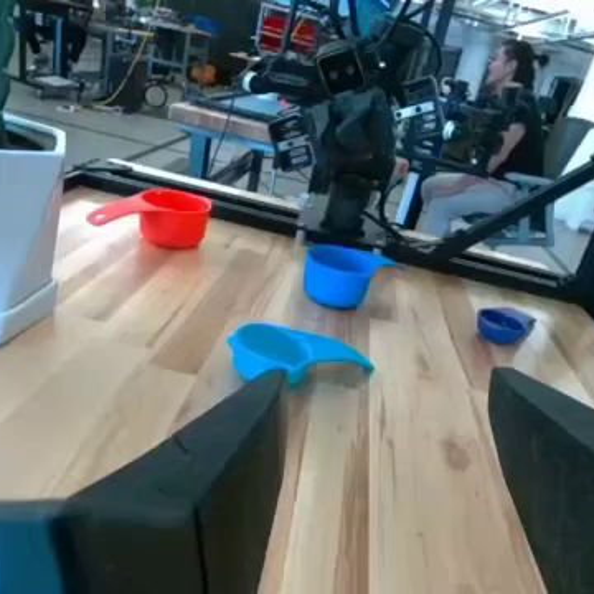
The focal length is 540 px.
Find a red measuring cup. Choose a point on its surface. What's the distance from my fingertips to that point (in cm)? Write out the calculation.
Where the fingertips would meet: pixel (396, 395), depth ≈ 11.0 cm
Red measuring cup: pixel (172, 212), depth ≈ 59.3 cm
Ahead = object depth - fingertip depth = 59.3 - 11.0 = 48.3 cm
Right of the fingertips ≈ -20.3 cm
Down from the fingertips ≈ -11.9 cm
Distance = sqrt(ahead^2 + right^2 + down^2) = sqrt(48.3^2 + (-20.3)^2 + (-11.9)^2) = 53.7 cm
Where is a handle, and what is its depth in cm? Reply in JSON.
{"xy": [132, 205], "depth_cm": 58.4}
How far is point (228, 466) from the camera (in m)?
0.068
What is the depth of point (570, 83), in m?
3.866
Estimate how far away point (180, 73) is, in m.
4.491
